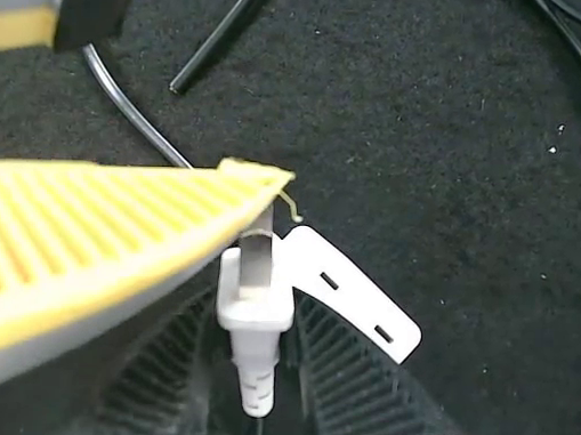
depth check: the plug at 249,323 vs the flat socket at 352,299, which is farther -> The flat socket is more distant.
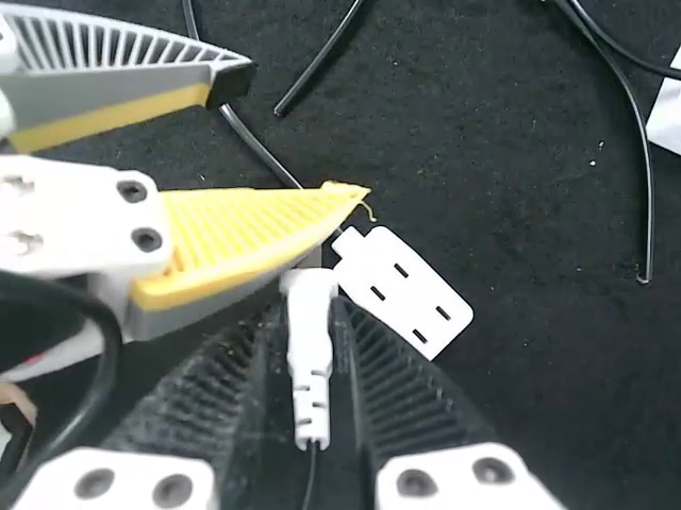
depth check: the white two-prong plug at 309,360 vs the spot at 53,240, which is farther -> The white two-prong plug at 309,360 is more distant.
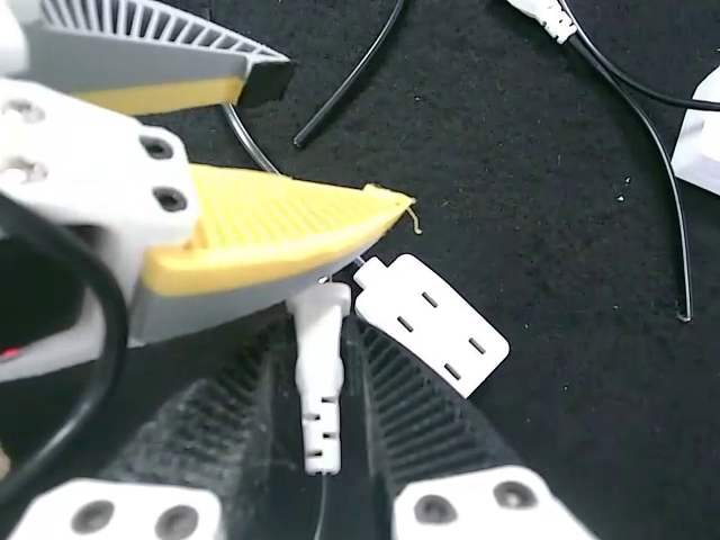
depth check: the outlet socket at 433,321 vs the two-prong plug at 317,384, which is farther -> The outlet socket is more distant.
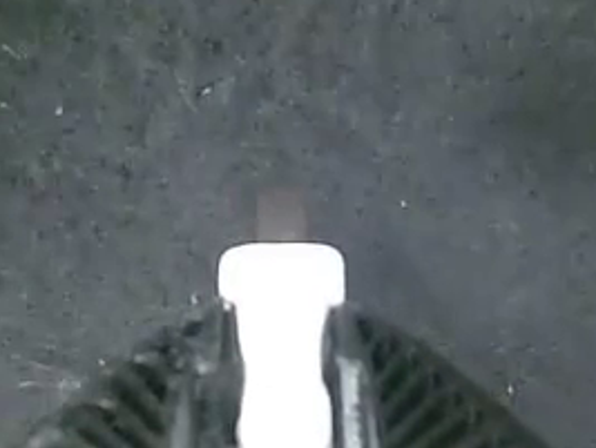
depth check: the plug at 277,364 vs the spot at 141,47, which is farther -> The spot at 141,47 is more distant.
